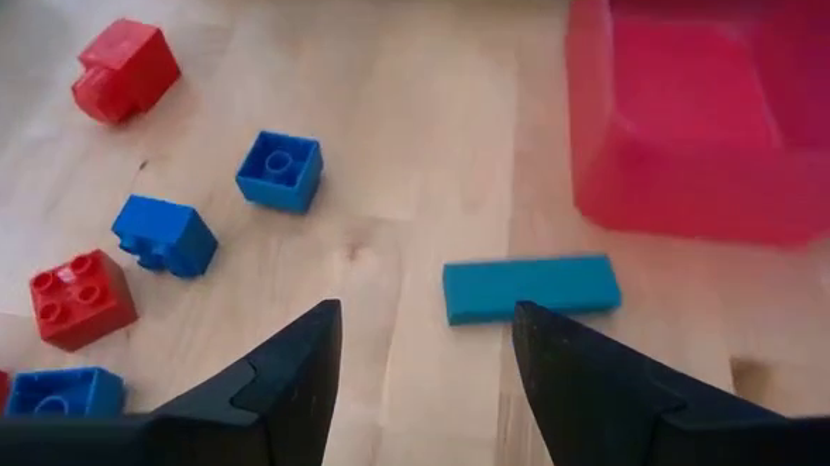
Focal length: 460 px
Which way, and how far, should the hand shift sideways to be centered on the red brick? Reply in plain English. It's 15cm to the left.
What is the fingertip distance to the teal-blue bar? Reply in plain English. It measures 10cm.
As viewed from the wrist camera, by how much is the red brick above or below the gripper's line? Reply in plain English. Nudge it 6cm up.
Is the red brick beyond where the jaws end up after a 40cm advance along their pointing direction? Yes or no? no
